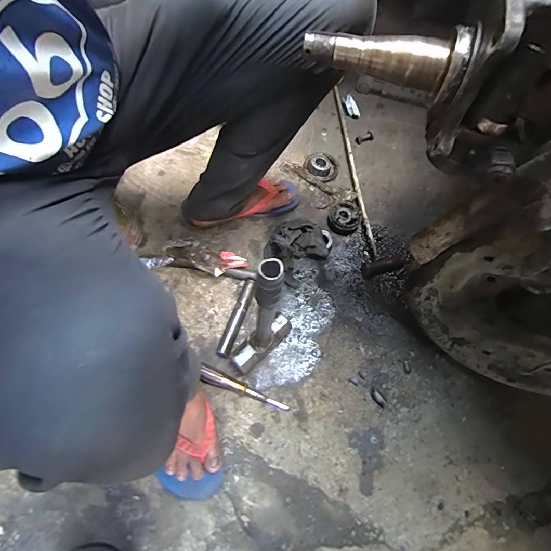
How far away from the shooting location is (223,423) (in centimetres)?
59.4

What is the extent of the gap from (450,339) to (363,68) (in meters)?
0.497

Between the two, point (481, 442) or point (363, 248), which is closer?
point (481, 442)

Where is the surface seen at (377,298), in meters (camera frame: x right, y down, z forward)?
(0.215, 0.048, 0.703)

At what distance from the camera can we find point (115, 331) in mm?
168

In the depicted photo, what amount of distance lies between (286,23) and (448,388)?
641 millimetres

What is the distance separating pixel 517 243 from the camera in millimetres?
426

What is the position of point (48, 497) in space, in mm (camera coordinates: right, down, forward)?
(-368, 359, 542)

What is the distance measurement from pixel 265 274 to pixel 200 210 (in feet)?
1.198

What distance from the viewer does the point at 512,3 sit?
0.248 m

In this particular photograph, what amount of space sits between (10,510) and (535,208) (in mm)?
854

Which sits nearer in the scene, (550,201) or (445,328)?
(550,201)

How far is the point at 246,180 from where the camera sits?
61.1 cm

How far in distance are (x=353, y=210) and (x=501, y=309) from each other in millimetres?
344

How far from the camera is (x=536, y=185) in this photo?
0.366 meters

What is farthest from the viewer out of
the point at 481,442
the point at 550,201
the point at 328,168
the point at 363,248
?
the point at 328,168

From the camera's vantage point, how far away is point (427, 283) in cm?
56.3

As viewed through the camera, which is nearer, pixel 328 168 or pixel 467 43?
pixel 467 43

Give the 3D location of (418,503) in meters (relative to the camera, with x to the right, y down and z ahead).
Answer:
(0.237, 0.378, 0.554)

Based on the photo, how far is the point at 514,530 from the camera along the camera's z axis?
0.544 metres

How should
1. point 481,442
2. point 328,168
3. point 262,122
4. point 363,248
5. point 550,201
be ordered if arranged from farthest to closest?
point 328,168 → point 363,248 → point 481,442 → point 262,122 → point 550,201

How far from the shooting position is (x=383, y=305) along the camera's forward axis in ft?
2.289

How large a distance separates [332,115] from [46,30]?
2.513ft
